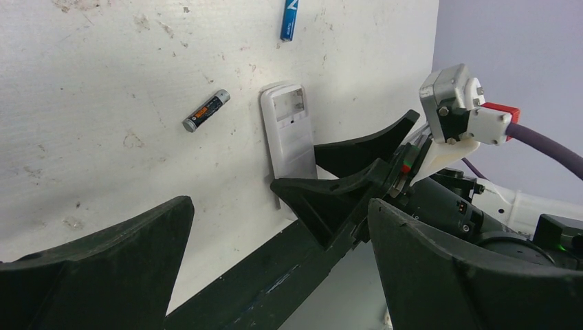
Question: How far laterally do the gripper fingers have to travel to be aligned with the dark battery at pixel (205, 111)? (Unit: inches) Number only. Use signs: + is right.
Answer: -2.3

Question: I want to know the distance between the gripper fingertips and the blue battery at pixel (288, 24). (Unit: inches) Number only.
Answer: 7.5

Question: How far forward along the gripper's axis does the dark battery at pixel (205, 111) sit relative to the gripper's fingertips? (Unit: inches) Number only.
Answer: 3.5

